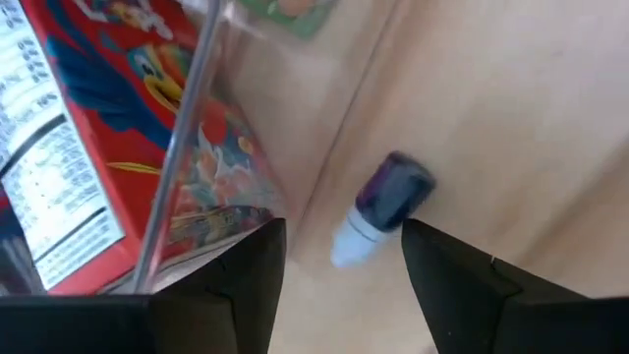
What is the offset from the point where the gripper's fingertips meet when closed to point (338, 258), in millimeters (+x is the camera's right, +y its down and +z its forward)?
(-1, 14, 24)

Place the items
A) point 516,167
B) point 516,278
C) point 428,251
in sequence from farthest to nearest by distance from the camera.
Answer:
1. point 516,167
2. point 428,251
3. point 516,278

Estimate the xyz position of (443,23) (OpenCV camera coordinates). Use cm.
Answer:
(4.4, -5.5, 11.0)

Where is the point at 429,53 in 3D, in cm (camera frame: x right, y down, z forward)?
(4.0, -4.5, 11.3)

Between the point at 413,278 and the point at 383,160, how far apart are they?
0.04m

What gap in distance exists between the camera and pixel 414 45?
0.377 feet

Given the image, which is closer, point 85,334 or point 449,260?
point 85,334

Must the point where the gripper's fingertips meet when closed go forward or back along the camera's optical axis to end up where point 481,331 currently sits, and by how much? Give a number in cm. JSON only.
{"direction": "back", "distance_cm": 4.6}

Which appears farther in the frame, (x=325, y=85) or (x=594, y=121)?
(x=325, y=85)

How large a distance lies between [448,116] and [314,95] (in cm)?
5.3

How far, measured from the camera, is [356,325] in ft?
0.44

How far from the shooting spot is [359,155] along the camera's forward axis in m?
0.13

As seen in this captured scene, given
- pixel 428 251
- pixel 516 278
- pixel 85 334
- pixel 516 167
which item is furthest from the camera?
pixel 516 167

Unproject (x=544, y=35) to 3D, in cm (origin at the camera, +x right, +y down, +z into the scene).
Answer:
(7.1, -4.5, 9.8)

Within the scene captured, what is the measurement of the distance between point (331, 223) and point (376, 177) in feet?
0.10

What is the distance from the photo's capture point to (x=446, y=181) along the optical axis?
0.12 m

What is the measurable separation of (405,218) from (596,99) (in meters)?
0.07

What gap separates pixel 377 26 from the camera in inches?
4.71

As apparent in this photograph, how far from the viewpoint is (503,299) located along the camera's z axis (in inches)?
2.26

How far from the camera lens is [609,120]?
94 millimetres

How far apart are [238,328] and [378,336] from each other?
0.09 metres

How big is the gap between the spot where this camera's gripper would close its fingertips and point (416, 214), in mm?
30

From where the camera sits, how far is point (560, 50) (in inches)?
3.82

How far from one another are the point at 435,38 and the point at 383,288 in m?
0.10

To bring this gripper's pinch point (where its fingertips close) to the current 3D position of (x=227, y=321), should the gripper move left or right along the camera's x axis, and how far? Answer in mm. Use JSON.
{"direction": "left", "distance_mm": 26}

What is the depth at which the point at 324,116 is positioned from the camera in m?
0.13

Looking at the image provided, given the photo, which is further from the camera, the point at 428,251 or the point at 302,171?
the point at 302,171
